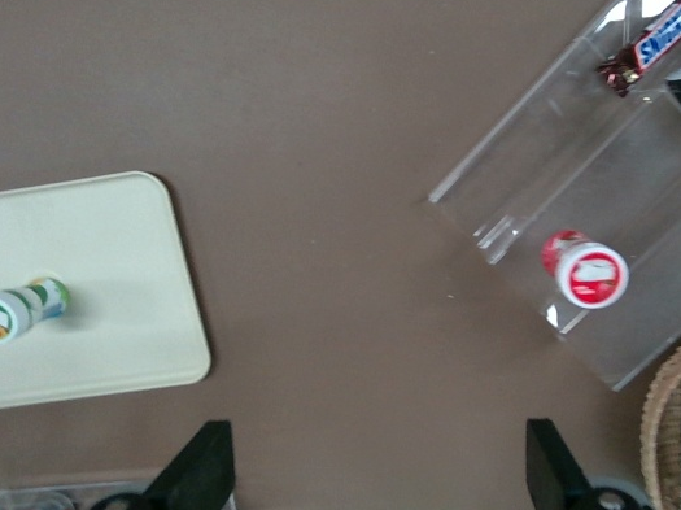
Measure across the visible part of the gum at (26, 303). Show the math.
Real size ≈ 4.9 cm
Edges: (21, 285), (33, 326)
Size in pixels = sqrt((33 - 21)^2 + (326 - 285)^2) = 43 px
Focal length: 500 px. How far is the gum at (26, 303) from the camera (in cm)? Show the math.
Depth = focal length * real size / size in pixels = 500 * 4.9 / 43 = 57.0 cm
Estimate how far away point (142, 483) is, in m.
0.67
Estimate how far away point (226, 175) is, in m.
0.57
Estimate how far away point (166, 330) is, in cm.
61.5
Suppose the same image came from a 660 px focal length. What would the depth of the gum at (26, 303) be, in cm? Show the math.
Depth = focal length * real size / size in pixels = 660 * 4.9 / 43 = 75.2 cm
